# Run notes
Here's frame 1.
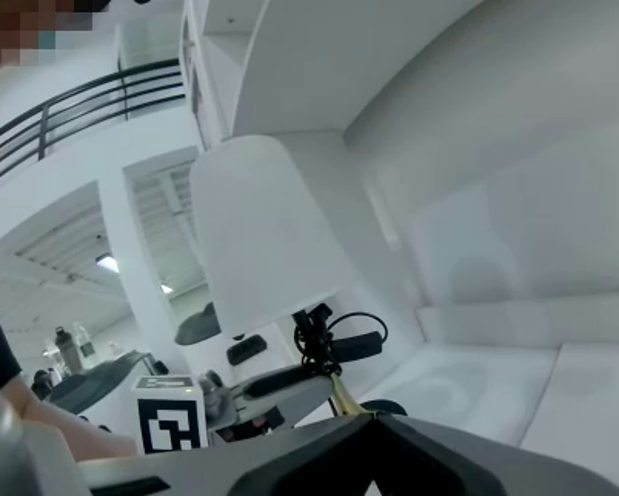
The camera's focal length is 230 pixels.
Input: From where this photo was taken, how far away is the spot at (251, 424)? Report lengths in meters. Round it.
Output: 0.19 m from the camera.
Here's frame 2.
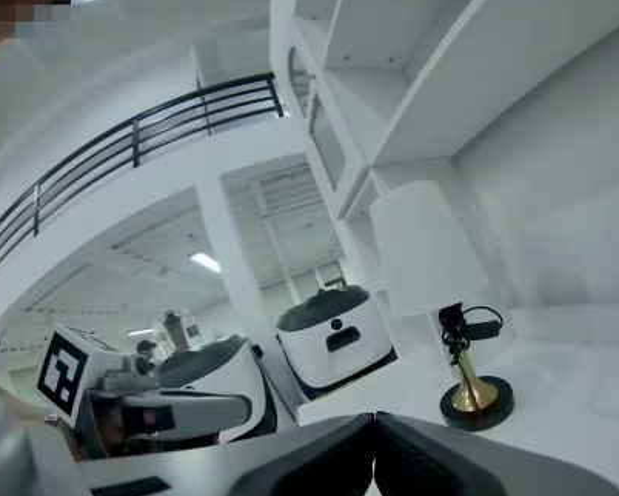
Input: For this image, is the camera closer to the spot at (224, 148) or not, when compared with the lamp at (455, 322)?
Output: No
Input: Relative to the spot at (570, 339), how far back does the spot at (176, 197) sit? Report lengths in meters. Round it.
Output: 1.94 m farther.
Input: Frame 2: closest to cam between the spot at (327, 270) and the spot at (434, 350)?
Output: The spot at (434, 350) is nearer the lens.
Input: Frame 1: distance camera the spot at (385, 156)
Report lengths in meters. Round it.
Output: Close to 0.44 m.
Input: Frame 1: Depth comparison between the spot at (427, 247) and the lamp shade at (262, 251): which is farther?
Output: Probably the spot at (427, 247).
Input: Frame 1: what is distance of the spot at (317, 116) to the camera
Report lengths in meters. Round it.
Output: 0.43 m or so.
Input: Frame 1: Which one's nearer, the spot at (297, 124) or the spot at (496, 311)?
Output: The spot at (496, 311).
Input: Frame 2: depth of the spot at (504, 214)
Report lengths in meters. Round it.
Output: The depth is 0.42 m.
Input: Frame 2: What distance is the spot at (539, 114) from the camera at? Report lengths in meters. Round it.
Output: I'd estimate 0.28 m.
